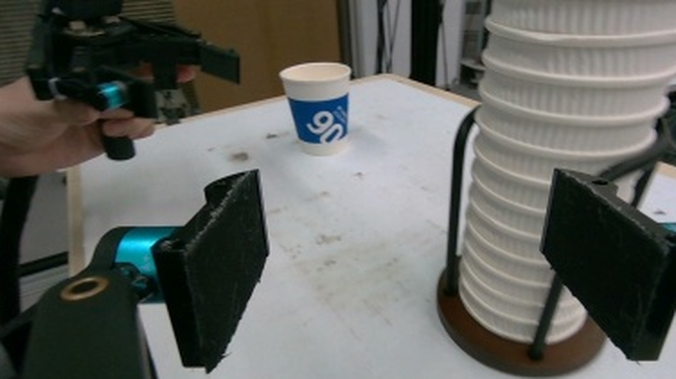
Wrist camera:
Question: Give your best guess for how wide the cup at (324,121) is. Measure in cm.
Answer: about 6.3 centimeters

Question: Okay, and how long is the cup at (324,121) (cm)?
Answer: about 11.3 centimeters

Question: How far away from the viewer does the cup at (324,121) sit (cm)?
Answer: about 44.2 centimeters

